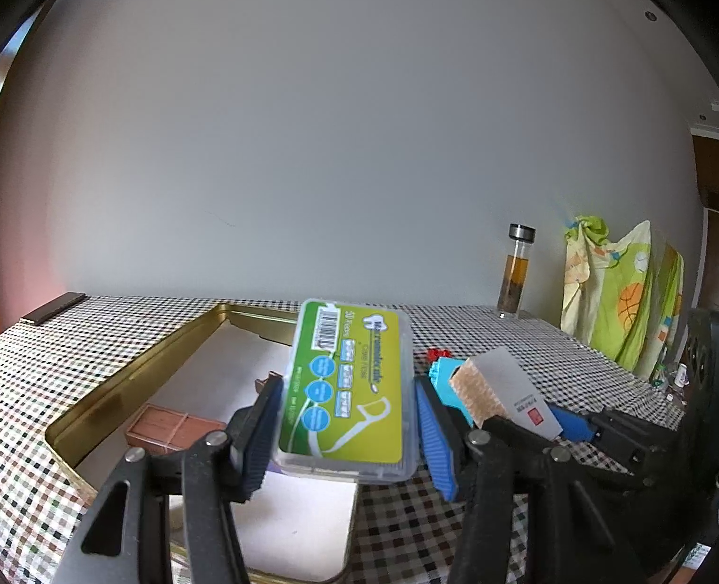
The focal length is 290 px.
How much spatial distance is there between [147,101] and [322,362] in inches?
25.03

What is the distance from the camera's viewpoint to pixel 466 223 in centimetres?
59.3

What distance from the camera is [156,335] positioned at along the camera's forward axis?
32.5 centimetres

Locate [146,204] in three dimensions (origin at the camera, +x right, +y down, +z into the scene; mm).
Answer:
(-408, -177, 428)

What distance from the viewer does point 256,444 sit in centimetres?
7.5

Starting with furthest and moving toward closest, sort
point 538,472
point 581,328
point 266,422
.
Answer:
1. point 581,328
2. point 266,422
3. point 538,472

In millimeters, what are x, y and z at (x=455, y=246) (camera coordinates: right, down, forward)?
(210, -101, 602)

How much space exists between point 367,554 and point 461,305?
59.3 cm

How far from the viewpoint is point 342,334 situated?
0.389ft

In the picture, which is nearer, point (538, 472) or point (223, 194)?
point (538, 472)

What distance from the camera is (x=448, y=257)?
0.605 meters

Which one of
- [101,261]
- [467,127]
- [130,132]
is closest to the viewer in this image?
[130,132]

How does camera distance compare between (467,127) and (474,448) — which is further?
(467,127)

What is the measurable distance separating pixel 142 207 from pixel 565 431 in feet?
2.220

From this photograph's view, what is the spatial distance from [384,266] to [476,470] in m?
0.523

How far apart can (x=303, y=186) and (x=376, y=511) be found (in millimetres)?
500

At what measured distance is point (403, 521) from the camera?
141 mm

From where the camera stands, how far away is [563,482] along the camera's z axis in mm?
50

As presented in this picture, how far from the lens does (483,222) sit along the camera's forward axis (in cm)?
60.3

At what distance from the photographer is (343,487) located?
6.31 inches

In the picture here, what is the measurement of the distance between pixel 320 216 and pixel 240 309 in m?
0.254

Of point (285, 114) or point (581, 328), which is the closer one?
point (285, 114)

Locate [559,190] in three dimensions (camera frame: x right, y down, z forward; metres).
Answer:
(0.565, -0.294, 0.633)
